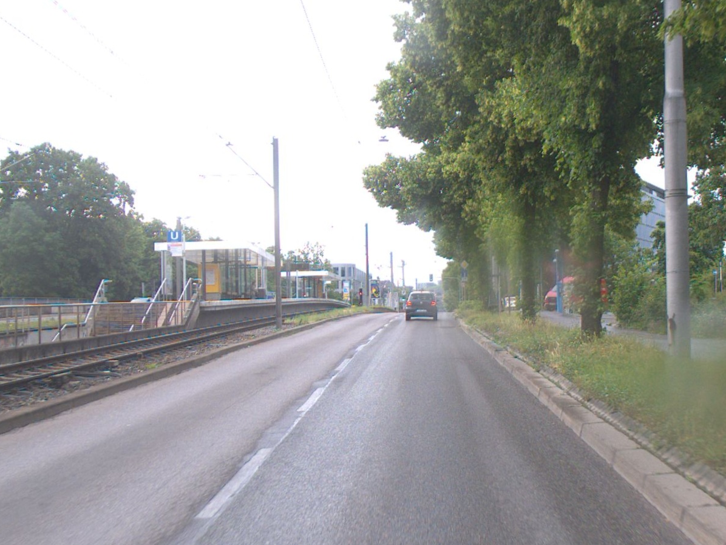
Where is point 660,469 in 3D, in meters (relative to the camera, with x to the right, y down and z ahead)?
(2.35, 1.49, 7.59)

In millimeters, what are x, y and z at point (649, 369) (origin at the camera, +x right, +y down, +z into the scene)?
(4146, 1333, 13921)

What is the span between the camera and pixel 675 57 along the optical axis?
15.7 meters

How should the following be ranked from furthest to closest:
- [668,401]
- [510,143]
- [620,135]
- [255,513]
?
[510,143]
[620,135]
[668,401]
[255,513]

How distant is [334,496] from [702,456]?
9.40 ft

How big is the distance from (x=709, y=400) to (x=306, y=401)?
5991 millimetres

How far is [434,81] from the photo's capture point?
92.5 ft

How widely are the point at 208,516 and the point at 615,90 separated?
1343 centimetres

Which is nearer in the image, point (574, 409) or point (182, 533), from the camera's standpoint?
point (182, 533)

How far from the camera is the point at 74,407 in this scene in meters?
13.2

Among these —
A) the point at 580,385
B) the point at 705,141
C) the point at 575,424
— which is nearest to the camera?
the point at 575,424

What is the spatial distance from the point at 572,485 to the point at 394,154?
43674 millimetres

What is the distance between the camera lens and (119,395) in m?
15.0

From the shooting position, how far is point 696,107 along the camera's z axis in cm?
1679

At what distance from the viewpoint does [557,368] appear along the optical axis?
50.2 feet

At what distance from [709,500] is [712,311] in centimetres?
2098

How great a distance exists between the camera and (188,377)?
18.3m

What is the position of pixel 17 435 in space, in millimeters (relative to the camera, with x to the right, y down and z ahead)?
(-3812, 1717, 11166)

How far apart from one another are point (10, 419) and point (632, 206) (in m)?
20.1

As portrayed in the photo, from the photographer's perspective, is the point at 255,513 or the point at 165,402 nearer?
the point at 255,513

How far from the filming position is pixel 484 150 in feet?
99.3

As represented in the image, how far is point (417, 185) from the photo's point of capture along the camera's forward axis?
163 ft

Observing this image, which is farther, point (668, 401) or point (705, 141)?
point (705, 141)
